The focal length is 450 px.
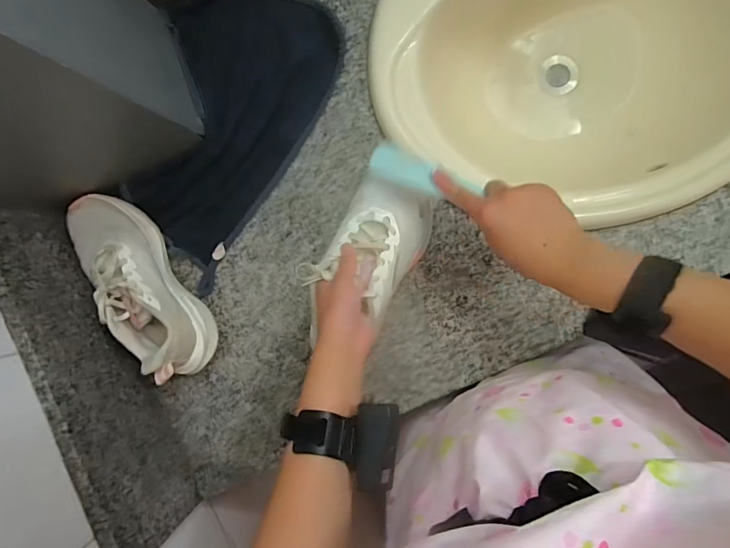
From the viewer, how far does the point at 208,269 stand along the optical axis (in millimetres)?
587

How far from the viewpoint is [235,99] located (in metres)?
0.560

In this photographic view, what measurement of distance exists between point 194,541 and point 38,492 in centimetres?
21.7

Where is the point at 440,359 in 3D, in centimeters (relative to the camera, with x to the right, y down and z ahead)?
(9.2, 10.3, 56.0)

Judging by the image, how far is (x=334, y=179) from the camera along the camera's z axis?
57.0 centimetres

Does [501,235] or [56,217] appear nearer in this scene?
[501,235]

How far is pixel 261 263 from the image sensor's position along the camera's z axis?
22.97 inches

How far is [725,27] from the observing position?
530mm

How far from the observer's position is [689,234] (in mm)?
518

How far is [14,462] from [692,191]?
2.446ft

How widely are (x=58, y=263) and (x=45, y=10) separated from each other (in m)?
0.285

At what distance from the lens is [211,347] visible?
1.841 ft

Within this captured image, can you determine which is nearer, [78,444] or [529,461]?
[529,461]

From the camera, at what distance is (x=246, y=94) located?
1.845 feet

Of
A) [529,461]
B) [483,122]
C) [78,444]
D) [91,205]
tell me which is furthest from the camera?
[483,122]

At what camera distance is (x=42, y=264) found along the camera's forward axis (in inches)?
20.59

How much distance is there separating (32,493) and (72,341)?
0.156 meters

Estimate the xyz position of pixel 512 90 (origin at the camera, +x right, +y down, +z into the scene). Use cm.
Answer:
(21.9, -27.3, 66.0)

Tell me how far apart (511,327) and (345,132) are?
1.039 feet

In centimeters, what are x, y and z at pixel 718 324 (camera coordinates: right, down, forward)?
(26.8, 3.8, 34.6)

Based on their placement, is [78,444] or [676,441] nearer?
[676,441]

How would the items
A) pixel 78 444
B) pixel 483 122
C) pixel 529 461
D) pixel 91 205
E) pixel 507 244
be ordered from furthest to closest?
pixel 483 122, pixel 91 205, pixel 78 444, pixel 507 244, pixel 529 461

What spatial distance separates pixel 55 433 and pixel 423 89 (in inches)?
21.83
